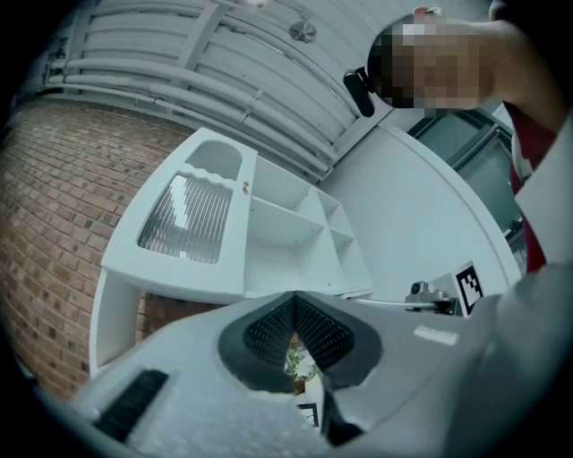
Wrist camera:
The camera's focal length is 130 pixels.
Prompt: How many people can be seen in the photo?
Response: There is one person in the photo.

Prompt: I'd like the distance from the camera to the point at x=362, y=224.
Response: 115.7 cm.

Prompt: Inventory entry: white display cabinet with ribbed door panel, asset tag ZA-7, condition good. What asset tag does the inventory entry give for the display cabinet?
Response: The asset tag given for the display cabinet is ZA-7.

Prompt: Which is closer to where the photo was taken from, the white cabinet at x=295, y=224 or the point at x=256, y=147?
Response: The white cabinet at x=295, y=224.

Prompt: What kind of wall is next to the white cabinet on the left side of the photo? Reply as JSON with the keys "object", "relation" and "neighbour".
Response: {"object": "white cabinet", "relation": "next to", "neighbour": "brick wall"}

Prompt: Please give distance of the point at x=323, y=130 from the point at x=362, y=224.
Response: 118.4 cm.

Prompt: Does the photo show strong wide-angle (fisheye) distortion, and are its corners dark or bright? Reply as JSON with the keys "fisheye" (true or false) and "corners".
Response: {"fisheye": true, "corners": "dark"}

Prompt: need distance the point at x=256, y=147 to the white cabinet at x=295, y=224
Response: 100.0 cm.

